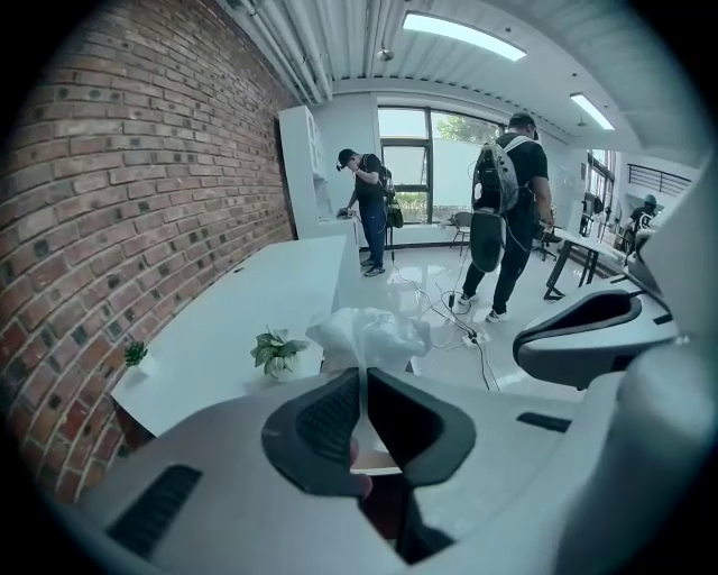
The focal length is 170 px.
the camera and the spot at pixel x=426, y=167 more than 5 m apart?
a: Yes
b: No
b: No
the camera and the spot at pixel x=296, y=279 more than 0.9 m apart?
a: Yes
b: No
b: No
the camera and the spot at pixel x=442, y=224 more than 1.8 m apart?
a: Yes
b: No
a: Yes
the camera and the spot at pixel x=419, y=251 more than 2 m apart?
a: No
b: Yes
b: Yes
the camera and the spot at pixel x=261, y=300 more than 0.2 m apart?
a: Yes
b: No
a: Yes
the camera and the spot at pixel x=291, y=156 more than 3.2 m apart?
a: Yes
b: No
b: No
